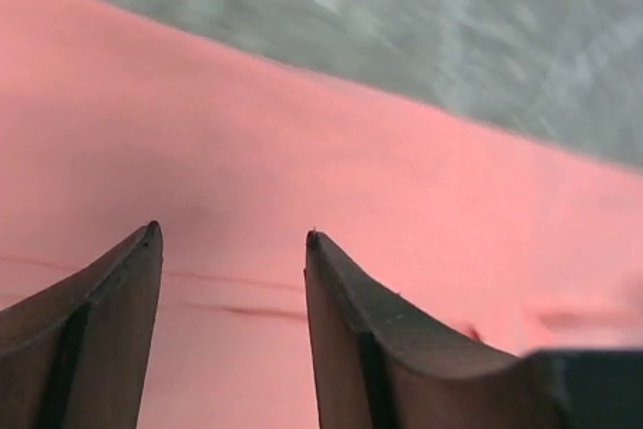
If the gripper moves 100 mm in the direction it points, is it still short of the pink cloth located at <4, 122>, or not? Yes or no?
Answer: no
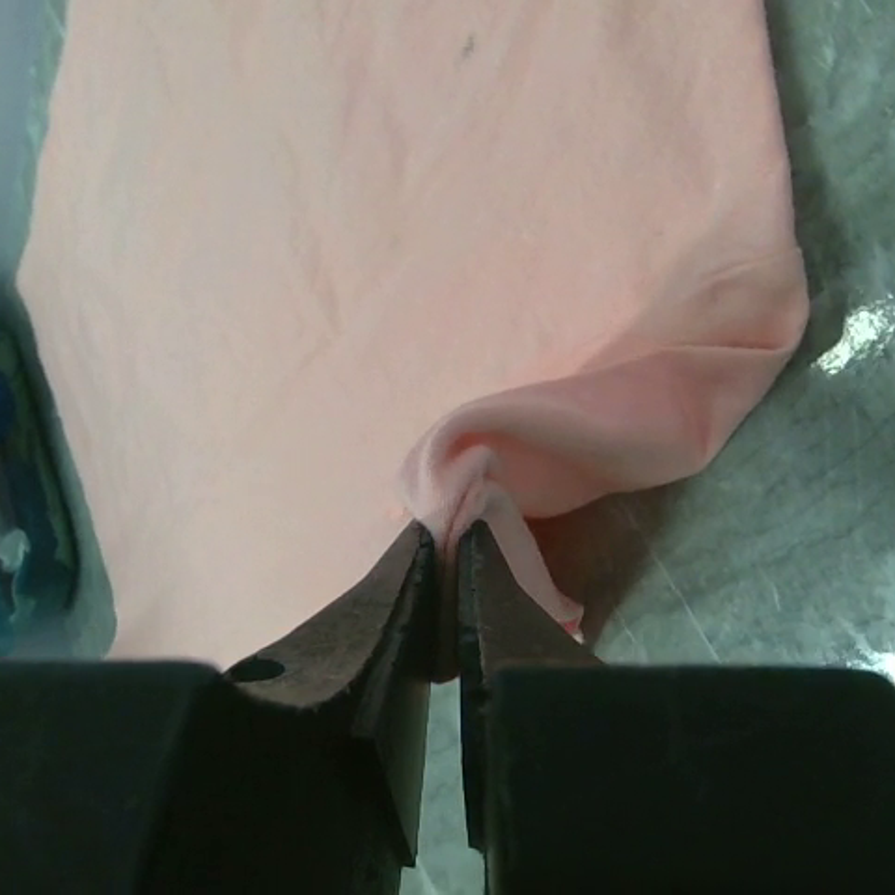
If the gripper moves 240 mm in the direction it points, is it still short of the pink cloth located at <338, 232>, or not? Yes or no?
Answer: no
